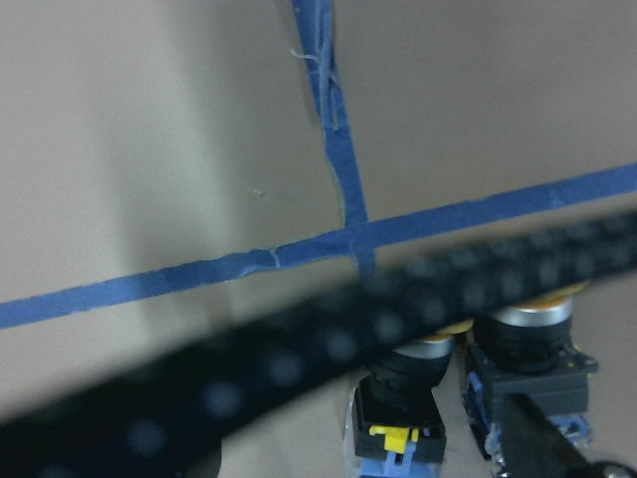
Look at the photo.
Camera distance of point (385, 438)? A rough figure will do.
Roughly 153 millimeters
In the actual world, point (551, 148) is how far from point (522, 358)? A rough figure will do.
Roughly 74 millimeters
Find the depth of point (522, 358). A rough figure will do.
Roughly 152 millimeters
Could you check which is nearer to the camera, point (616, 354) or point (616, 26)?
Point (616, 26)
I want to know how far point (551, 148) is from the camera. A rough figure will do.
Roughly 164 millimeters
